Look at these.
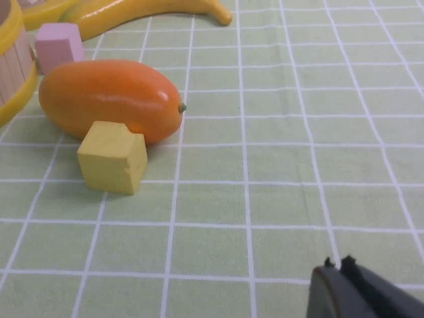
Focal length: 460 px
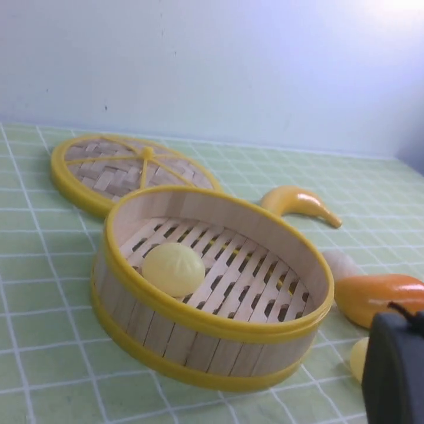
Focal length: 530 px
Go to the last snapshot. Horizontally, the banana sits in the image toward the right.
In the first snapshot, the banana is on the left.
